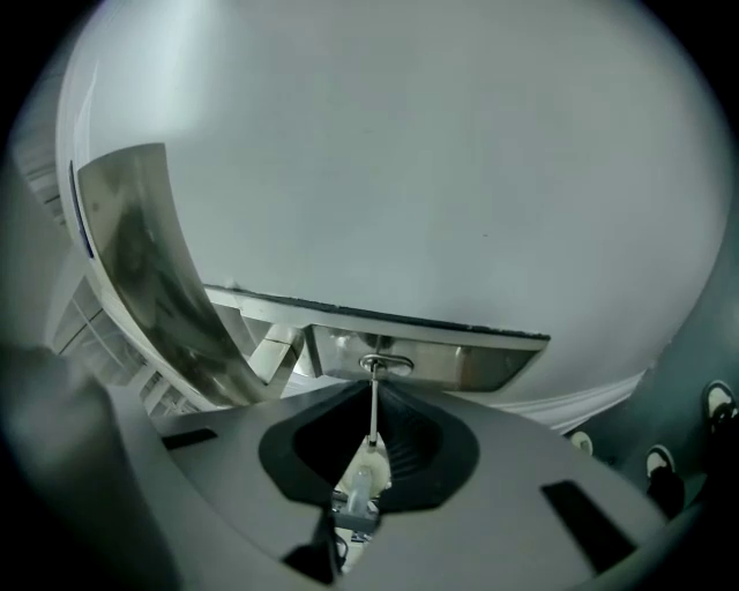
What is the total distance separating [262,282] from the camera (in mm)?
104

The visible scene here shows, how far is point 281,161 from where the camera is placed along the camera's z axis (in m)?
0.07

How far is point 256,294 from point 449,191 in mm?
130

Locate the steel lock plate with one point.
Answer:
[463,360]

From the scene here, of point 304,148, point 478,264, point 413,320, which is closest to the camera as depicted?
point 304,148

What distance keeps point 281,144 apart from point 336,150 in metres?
0.03

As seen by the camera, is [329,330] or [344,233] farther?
[329,330]

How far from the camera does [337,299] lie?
0.10m

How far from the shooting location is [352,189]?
0.236ft

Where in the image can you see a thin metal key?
[374, 412]

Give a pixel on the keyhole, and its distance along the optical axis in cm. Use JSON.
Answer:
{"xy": [378, 365], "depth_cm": 13.1}

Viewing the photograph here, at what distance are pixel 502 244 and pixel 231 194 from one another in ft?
0.50

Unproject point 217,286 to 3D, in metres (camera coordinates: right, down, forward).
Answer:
(-0.121, -0.006, 0.110)

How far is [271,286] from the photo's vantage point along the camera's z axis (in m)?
0.10

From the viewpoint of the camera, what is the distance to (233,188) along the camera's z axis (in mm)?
73

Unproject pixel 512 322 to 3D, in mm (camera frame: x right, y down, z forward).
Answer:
(97, 20, 101)

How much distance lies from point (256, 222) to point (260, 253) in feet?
0.06

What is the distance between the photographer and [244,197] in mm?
76

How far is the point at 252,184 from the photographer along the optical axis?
72 millimetres
